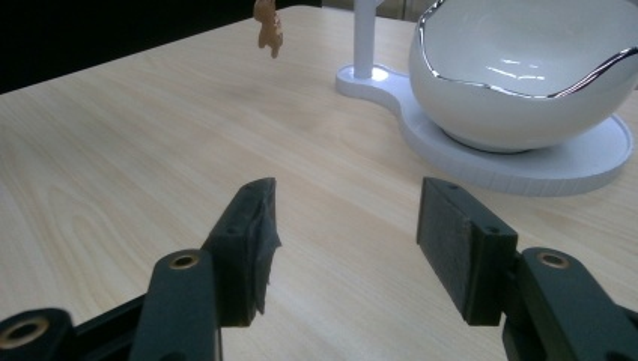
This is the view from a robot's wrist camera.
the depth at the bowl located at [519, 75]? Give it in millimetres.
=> 252
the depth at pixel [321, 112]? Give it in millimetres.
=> 313
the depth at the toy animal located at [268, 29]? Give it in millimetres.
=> 297
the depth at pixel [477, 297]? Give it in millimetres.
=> 74
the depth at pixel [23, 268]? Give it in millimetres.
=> 190
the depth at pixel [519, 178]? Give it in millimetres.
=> 209
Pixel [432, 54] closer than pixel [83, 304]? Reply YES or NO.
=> NO.
